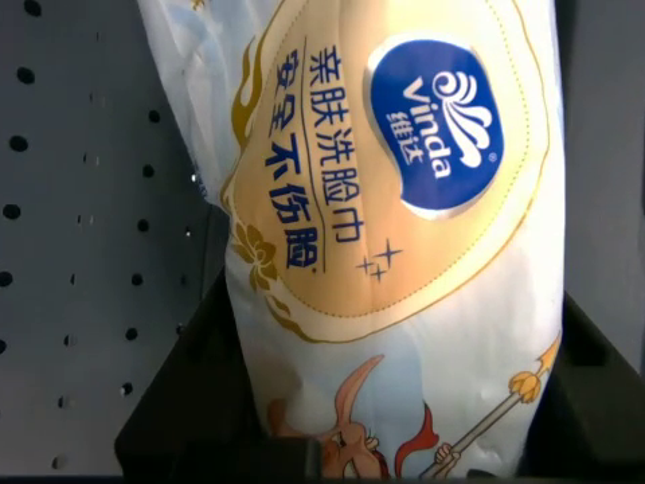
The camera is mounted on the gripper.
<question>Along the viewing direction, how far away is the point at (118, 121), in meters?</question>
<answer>Approximately 0.175m.</answer>
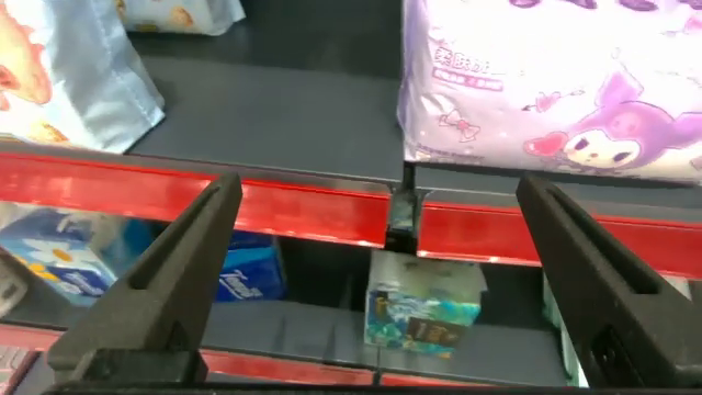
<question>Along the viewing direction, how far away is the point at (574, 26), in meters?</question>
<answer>Approximately 0.184m.</answer>
